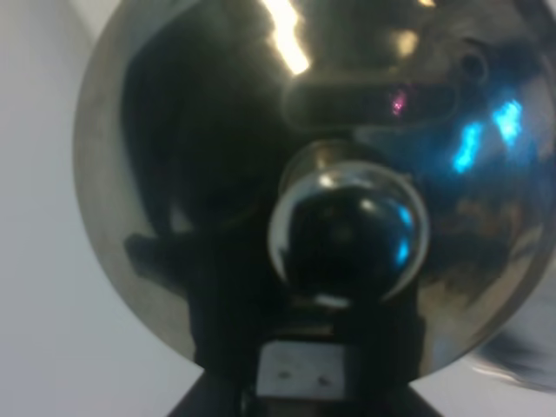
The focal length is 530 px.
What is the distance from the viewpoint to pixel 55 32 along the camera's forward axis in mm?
328

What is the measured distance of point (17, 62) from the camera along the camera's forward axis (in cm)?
33.2

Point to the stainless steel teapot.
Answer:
[304, 174]

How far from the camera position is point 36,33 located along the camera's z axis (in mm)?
330

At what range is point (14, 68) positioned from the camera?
1.091 feet
